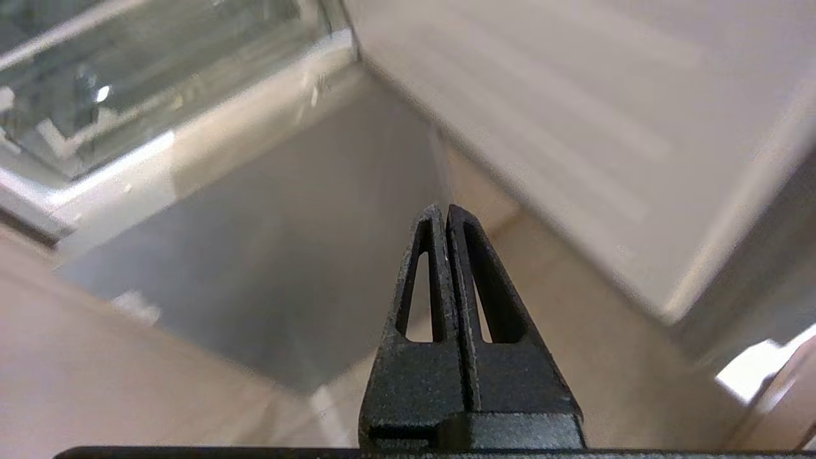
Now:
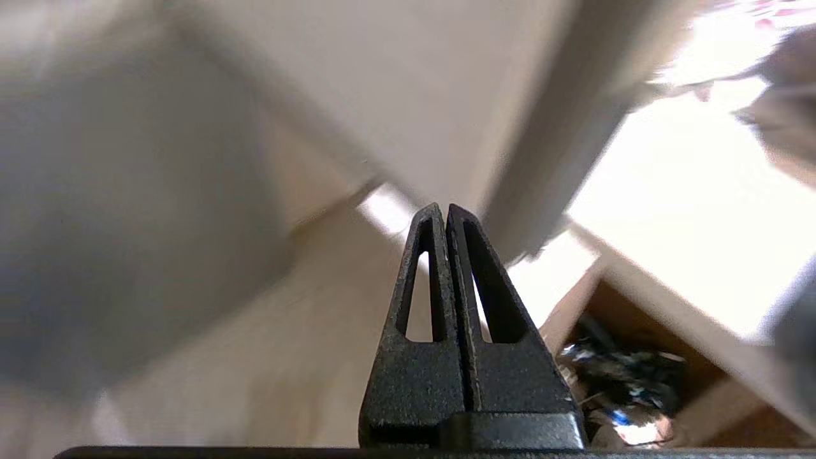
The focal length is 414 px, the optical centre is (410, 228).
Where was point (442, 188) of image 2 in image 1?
[635, 260]
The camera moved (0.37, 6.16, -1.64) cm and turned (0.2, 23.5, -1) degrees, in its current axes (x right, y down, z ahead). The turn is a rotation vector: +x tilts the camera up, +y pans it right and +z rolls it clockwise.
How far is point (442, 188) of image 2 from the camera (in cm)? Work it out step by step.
Same point in image 1: (635, 260)
Lens distortion: small
Without the rotation = (635, 260) rotated by (-0.2, -23.5, 1) degrees = (446, 260)
Parallax in y = 260 − 188 = 72 px
Pixels from centre = 260 − 228 = 32 px
Depth = (focal length × move down − pixels from centre × move ahead) / parallax = (414 × 6.16 − 32 × (-1.64)) / 72 = (2550.24 − (-52.48)) / 72 = 2602.72 / 72 = 36.1 cm
